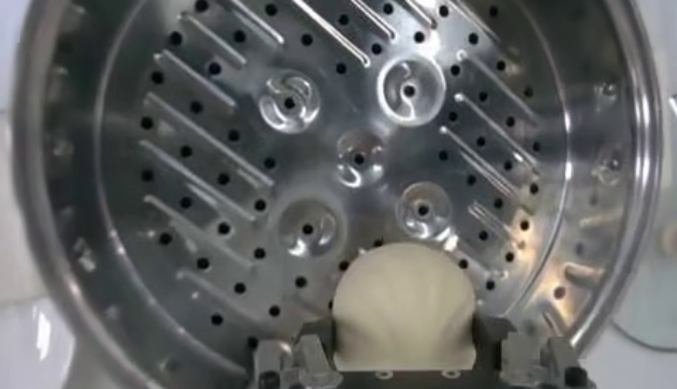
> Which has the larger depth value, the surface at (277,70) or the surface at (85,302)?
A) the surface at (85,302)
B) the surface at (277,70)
B) the surface at (277,70)
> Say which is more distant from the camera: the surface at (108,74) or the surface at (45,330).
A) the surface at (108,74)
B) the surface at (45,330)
B) the surface at (45,330)
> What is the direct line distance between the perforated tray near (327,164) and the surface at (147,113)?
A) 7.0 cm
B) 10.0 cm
B) 10.0 cm
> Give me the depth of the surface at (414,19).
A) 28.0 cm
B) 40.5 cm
A) 28.0 cm
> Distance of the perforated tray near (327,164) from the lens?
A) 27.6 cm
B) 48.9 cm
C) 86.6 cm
A) 27.6 cm
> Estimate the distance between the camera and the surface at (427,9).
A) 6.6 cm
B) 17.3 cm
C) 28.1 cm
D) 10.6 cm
C) 28.1 cm
